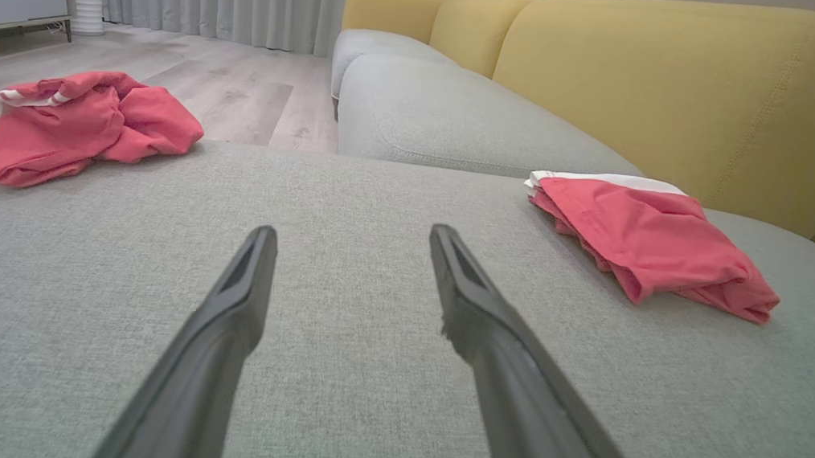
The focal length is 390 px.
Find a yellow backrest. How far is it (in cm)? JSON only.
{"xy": [713, 87], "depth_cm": 69.3}
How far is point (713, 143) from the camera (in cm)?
68.3
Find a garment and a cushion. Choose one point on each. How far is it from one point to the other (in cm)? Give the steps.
Garment: at (55, 123), depth ≈ 31.3 cm
Cushion: at (431, 115), depth ≈ 77.1 cm
Gap in the image plane ≈ 41.3 cm
Depth gap = 77.1 - 31.3 = 45.8 cm
Total distance = sqrt(gap in the image plane^2 + depth gap^2) = sqrt(41.3^2 + 45.8^2) = 61.7 cm
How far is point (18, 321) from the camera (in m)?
0.194
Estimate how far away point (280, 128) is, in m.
1.672
